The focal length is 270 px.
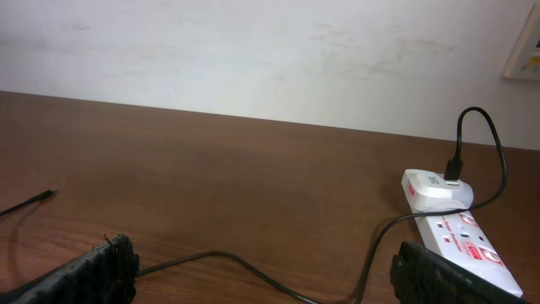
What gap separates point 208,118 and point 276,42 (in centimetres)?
22.3

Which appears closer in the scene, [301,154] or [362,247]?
[362,247]

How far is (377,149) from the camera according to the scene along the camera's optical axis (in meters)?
0.536

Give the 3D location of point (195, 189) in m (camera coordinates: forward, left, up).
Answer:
(0.398, 0.105, -0.056)

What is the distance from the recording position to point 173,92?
0.643m

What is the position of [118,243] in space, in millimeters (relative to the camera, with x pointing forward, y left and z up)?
(85, 47, -29)

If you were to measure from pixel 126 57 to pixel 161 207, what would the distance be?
1.408 ft

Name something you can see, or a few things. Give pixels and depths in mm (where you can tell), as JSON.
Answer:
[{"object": "pale wall", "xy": [252, 51], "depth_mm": 568}, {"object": "cable", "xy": [244, 263]}, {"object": "socket", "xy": [463, 239], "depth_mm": 300}]

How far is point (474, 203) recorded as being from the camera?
1.314 ft

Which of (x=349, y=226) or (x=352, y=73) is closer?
(x=349, y=226)

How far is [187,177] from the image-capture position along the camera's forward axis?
42.3 centimetres

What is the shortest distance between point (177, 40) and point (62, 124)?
0.298 m

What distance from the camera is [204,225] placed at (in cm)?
33.7

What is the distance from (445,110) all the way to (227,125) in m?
0.455

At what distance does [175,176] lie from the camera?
42.3 centimetres

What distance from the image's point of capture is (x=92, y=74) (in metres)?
0.657

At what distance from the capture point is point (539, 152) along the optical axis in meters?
0.553

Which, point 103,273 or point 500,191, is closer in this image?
point 103,273
